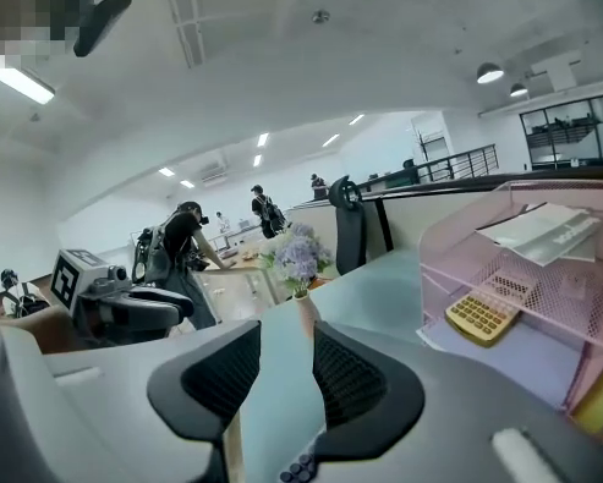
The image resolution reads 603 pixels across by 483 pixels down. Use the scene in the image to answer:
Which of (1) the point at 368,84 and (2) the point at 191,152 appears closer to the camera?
(2) the point at 191,152

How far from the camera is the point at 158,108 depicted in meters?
1.699

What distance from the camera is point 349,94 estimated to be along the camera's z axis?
240.3 centimetres

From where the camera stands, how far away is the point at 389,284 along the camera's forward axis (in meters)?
0.623

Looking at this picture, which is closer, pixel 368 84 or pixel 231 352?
pixel 231 352

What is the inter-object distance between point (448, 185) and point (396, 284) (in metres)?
0.418

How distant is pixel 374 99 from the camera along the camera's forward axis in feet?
8.357

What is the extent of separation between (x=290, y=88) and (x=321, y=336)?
9.932ft

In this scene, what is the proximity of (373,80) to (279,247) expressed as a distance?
3615mm

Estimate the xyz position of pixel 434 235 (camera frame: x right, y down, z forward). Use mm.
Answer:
(186, -7, 230)

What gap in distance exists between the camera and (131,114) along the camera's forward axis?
158.2cm

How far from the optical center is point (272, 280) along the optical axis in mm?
1405

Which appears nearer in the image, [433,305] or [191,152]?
[433,305]

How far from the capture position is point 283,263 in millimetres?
382

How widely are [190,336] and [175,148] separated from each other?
2.744m

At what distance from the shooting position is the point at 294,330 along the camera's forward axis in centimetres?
55.4

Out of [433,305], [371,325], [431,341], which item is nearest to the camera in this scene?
[431,341]

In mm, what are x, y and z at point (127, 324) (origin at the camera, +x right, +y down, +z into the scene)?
(-186, 94, 142)

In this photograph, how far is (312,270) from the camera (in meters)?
0.342

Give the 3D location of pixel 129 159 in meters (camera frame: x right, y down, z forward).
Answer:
(-2.297, -1.087, 1.730)

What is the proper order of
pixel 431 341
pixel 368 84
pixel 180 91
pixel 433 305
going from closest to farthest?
pixel 431 341
pixel 433 305
pixel 180 91
pixel 368 84

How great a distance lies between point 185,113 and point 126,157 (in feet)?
3.325

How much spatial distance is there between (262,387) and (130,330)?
13.82 inches
